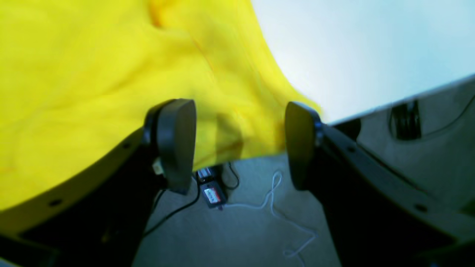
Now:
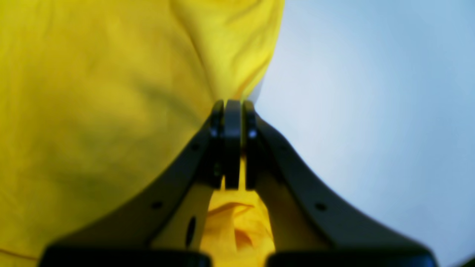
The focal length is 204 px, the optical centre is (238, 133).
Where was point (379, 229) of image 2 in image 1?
on the gripper
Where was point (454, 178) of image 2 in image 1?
out of view
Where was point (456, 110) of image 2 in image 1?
out of view
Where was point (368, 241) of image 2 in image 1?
on the gripper
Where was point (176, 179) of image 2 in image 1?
on the gripper
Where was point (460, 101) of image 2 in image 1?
out of view
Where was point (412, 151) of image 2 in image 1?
out of view
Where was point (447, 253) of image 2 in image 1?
out of view
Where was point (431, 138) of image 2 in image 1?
out of view
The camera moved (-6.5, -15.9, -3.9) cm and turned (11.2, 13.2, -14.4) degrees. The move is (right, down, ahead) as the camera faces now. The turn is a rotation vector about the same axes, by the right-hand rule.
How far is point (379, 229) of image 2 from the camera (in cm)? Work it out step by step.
In image 1: it moves with the camera, so can't triangulate
Depth by eye ≈ 5.0 cm
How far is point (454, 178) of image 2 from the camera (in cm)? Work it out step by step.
In image 1: out of view, so can't triangulate
Depth by eye ≈ 23.9 cm
